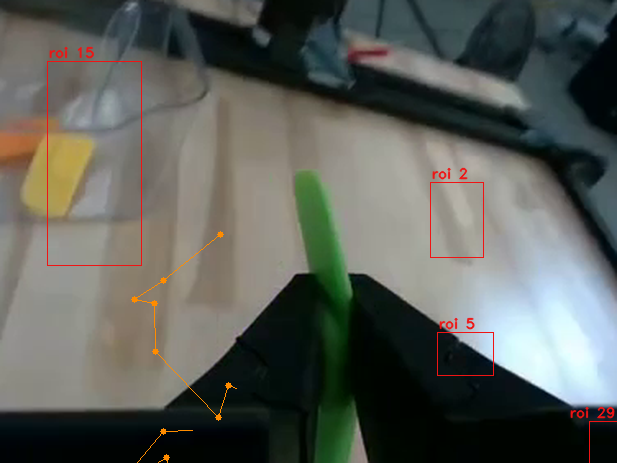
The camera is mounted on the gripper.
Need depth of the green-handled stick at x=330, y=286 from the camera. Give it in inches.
3.9
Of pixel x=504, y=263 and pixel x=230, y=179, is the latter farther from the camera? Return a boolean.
False
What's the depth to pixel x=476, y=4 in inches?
160.5
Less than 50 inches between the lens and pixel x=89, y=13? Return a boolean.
True
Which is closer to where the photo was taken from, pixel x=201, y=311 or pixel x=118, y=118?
pixel x=201, y=311
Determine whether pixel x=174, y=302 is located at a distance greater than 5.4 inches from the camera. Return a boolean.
True
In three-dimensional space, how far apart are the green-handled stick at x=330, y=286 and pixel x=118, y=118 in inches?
14.8
